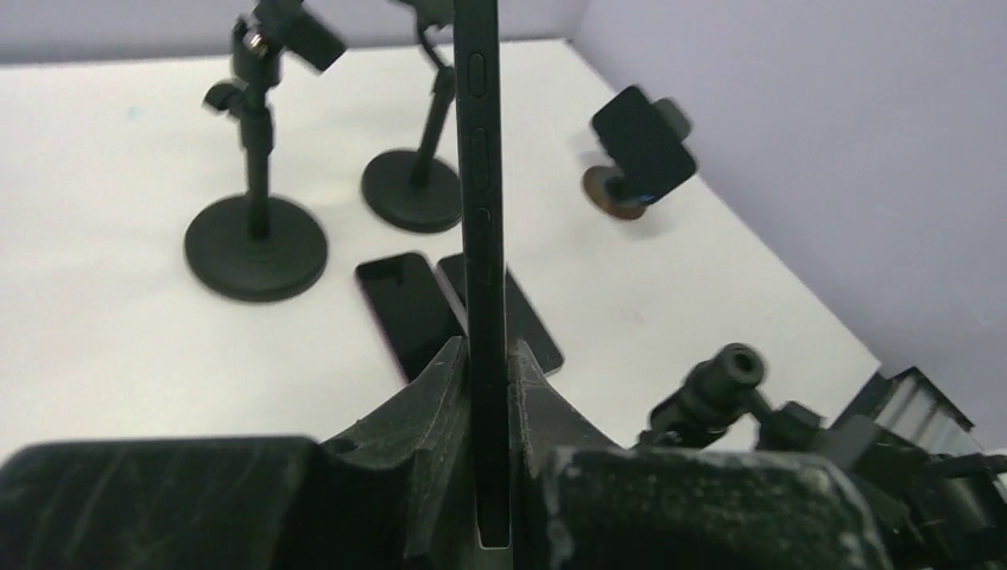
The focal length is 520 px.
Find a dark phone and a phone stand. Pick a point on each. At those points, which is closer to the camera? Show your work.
Dark phone: at (407, 299), depth ≈ 46.2 cm
Phone stand: at (641, 130), depth ≈ 59.5 cm
Compare the depths: 46.2 < 59.5
Closer to the camera: dark phone
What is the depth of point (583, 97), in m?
0.795
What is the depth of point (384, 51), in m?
0.681
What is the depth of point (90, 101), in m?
0.476
